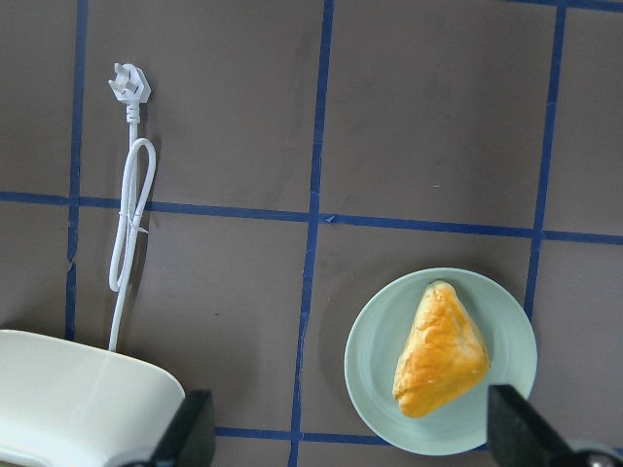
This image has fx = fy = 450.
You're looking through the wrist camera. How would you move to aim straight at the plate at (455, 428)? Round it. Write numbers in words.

Right by fourteen centimetres / down by eighteen centimetres.

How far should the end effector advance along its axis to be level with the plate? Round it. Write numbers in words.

Thirty-one centimetres.

